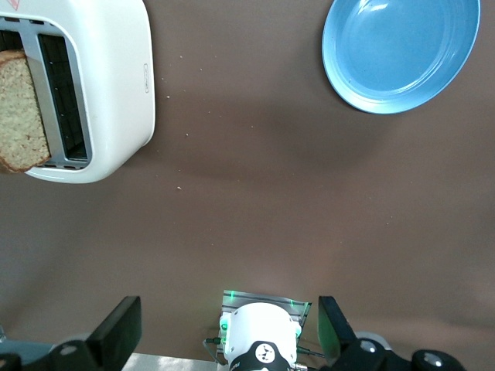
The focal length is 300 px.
left or right to line up w/ the bread slice at 25,151?
[A] right
[B] left
Answer: [B] left
left or right to line up w/ the toaster at 87,48?
[A] left
[B] right
Answer: [A] left
How close are the fingertips to the blue plate at 394,53, distance-wise?
[A] 74.4 cm
[B] 133.3 cm
[C] 41.5 cm
Answer: [C] 41.5 cm
